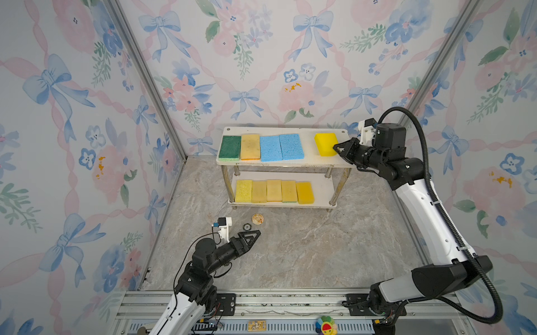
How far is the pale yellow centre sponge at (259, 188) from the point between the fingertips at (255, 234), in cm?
28.3
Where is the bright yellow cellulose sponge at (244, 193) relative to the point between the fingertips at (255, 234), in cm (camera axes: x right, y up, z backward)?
-7.1, 13.5, -22.2
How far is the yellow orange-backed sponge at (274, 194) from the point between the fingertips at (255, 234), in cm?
25.5
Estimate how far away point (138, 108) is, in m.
0.858
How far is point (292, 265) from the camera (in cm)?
84.5
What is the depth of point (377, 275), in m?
0.824
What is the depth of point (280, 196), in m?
0.960
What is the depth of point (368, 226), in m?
0.958
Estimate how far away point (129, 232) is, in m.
0.793
